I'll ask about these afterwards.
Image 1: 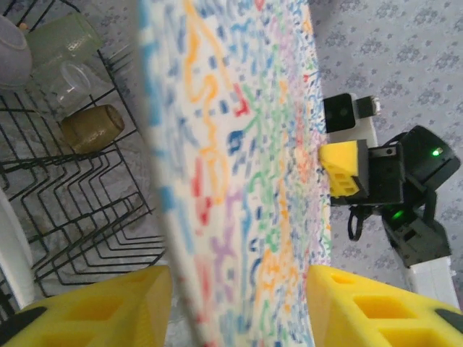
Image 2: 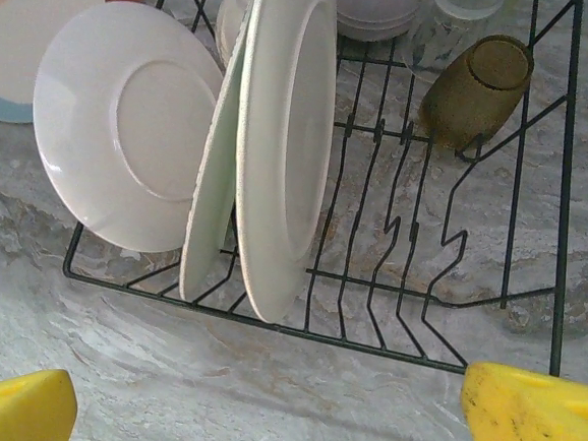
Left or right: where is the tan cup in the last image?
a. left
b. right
b
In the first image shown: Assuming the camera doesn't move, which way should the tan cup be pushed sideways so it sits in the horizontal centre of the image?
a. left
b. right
b
